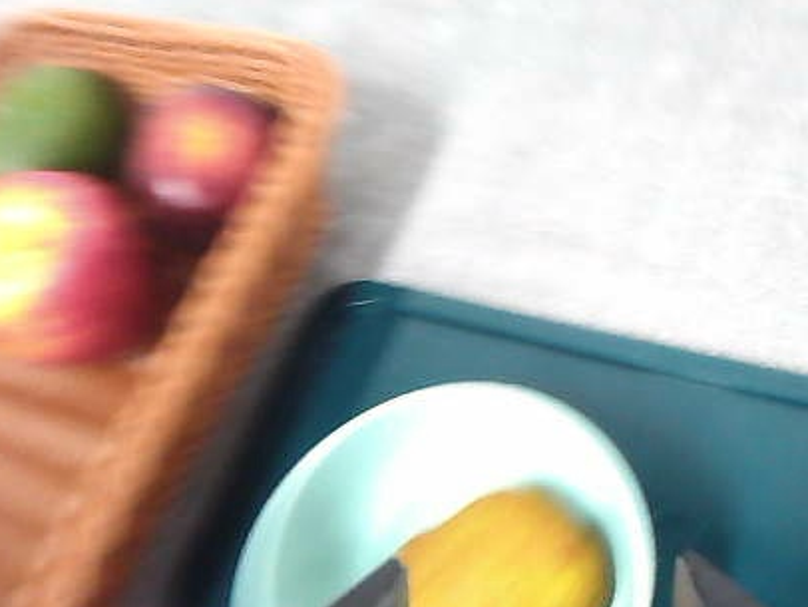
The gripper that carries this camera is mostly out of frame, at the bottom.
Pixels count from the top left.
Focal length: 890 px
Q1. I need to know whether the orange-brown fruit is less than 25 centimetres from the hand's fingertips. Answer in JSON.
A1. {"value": true}

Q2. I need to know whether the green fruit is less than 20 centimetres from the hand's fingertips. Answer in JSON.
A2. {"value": false}

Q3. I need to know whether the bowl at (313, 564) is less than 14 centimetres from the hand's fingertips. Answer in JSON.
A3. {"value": false}

